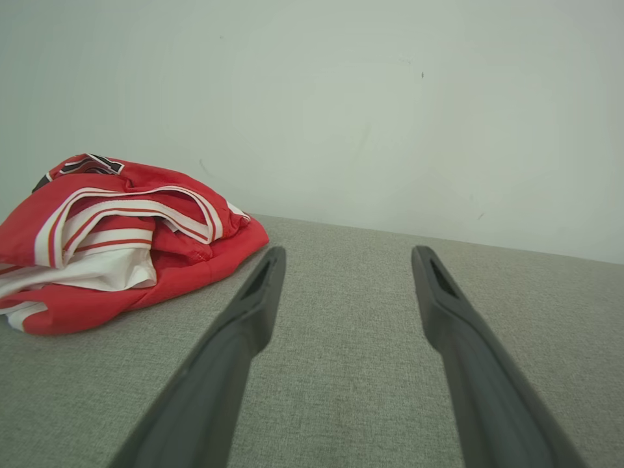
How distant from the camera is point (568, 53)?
1.584 ft

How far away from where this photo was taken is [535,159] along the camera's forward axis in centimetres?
55.1

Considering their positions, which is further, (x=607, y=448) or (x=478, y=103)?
(x=478, y=103)

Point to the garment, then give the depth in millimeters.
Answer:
(104, 240), 279 millimeters

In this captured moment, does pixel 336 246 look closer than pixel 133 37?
Yes

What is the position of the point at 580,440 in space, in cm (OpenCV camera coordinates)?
(17.9, 14.0, 19.4)

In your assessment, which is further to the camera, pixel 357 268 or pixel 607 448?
pixel 357 268

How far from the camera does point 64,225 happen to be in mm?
263

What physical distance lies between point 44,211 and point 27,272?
0.047 metres

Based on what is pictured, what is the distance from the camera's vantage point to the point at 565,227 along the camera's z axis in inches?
23.29

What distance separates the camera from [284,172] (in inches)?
24.12

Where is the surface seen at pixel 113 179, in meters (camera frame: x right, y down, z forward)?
(-0.184, -0.051, 0.310)

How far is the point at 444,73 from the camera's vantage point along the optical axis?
51.8cm

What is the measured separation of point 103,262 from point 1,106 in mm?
610

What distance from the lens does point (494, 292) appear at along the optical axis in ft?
1.081

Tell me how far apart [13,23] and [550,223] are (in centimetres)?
106.6

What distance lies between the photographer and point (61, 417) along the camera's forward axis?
20.3cm

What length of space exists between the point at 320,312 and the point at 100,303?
0.170 metres
